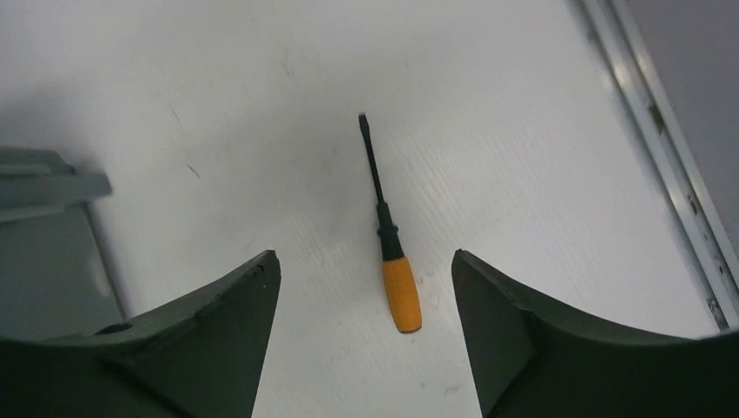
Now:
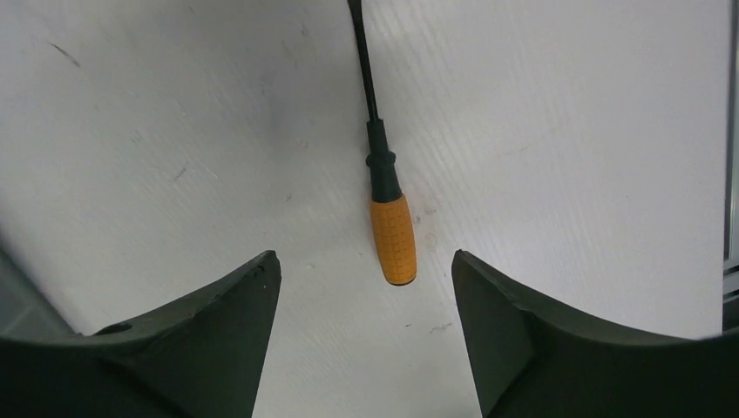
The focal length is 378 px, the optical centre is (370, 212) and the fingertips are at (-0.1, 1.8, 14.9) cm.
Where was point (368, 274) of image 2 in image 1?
[383, 328]
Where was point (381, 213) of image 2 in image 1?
[388, 269]
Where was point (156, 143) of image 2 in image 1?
[235, 225]
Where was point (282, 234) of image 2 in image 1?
[317, 294]
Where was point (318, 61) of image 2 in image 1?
[344, 169]
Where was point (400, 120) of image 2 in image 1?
[402, 208]
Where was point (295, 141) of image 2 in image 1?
[328, 222]
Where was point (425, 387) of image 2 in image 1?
out of view
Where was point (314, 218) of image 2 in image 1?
[341, 280]
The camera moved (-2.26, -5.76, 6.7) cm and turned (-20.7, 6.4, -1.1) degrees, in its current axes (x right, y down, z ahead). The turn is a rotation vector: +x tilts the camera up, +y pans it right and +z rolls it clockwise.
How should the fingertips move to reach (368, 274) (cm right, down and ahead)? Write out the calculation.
In image 1: (383, 328)
Lens distortion: small
With the camera's turn undone = (383, 328) rotated by (20.7, -6.4, 1.1) degrees = (340, 188)
Parallax in y = 188 − 274 = -86 px
Pixels from centre = 188 − 212 = -24 px
Depth = (focal length × move down − pixels from centre × move ahead) / parallax = (378 × (-5.76) − (-24) × 6.7) / (-86) = (-2177.28 − (-160.8)) / (-86) = -2016.48 / (-86) = 23.4 cm
Right of the camera = (x − centre x) × depth / focal length = (368 − 370) × 23.4 / 378 = -0.1 cm
Down from the camera = (y − centre y) × depth / focal length = (274 − 212) × 23.4 / 378 = 3.8 cm
Offset = (right, down, depth) − fingertips = (-0.1, 3.8, 23.4) − (-0.1, 1.8, 14.9) = (0.0, 2.0, 8.5) cm
Between the fingers? no
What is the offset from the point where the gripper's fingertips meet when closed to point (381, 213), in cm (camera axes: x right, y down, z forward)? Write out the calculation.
In image 1: (388, 269)
Lens distortion: small
With the camera's turn undone = (388, 269) rotated by (20.7, -6.4, 1.1) degrees = (345, 131)
Parallax in y = 131 − 213 = -82 px
Pixels from centre = 131 − 212 = -81 px
Depth = (focal length × move down − pixels from centre × move ahead) / parallax = (378 × (-5.76) − (-81) × 6.7) / (-82) = (-2177.28 − (-542.7)) / (-82) = -1634.58 / (-82) = 19.9 cm
Right of the camera = (x − centre x) × depth / focal length = (381 − 370) × 19.9 / 378 = 0.6 cm
Down from the camera = (y − centre y) × depth / focal length = (213 − 212) × 19.9 / 378 = 0.1 cm
Offset = (right, down, depth) − fingertips = (0.6, 0.1, 19.9) − (-0.1, 1.8, 14.9) = (0.7, -1.7, 5.0) cm
Between the fingers? no
